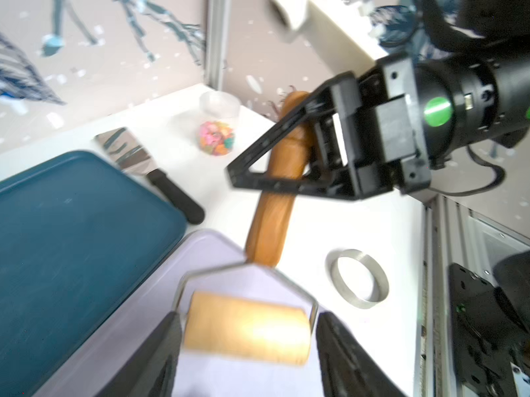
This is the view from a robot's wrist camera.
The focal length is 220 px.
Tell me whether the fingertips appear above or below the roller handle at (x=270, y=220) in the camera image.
In the camera image, the fingertips are below the roller handle at (x=270, y=220).
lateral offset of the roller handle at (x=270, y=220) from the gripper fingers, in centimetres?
It comes to 1.5 centimetres to the right.
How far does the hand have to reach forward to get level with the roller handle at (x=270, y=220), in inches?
Roughly 2.6 inches ahead of the tips.
